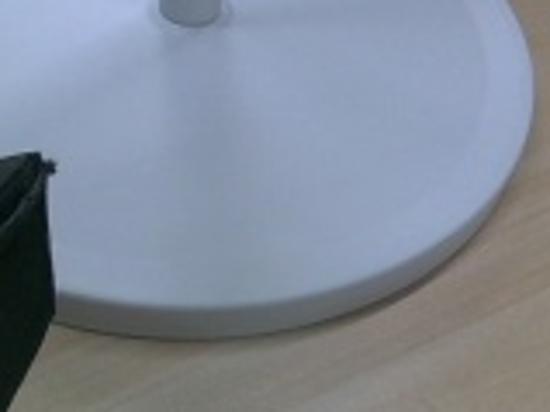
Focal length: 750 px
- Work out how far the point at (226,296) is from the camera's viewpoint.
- 0.164 metres
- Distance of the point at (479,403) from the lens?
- 0.169 metres
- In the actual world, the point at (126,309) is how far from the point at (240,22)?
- 0.101 metres
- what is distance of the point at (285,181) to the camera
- 0.187 metres
